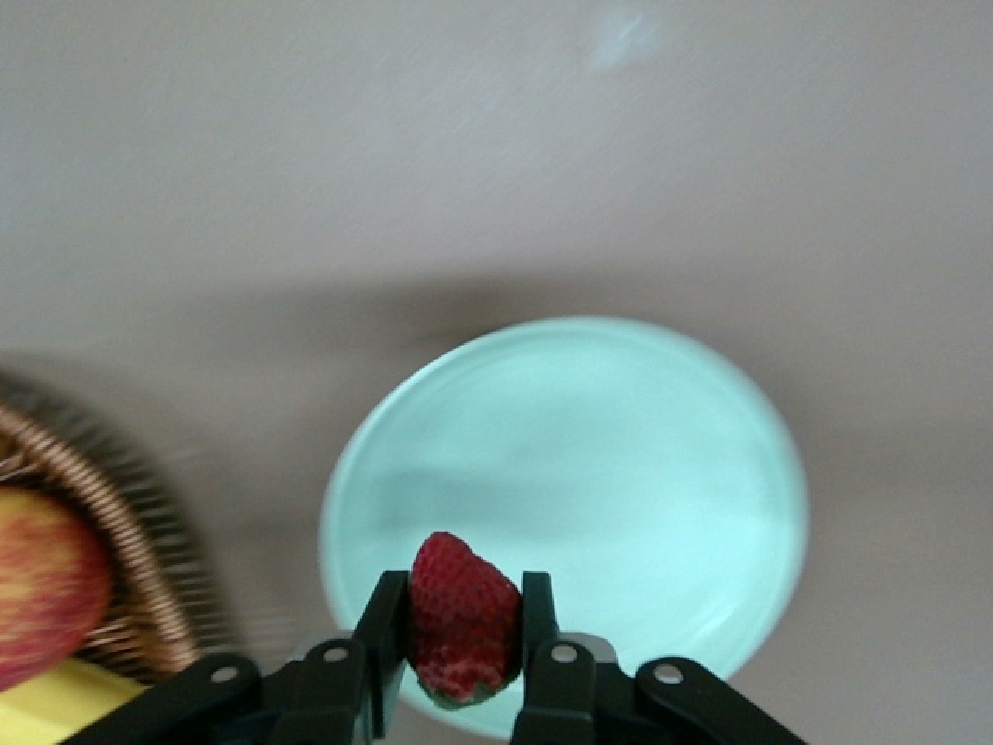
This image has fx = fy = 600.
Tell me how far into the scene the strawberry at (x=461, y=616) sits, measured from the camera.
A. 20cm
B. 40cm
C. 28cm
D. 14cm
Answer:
D
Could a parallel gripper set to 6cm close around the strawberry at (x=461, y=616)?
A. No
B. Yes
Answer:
B
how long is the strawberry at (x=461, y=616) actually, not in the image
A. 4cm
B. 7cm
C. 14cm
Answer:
A
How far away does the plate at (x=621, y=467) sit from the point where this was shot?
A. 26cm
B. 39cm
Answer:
A
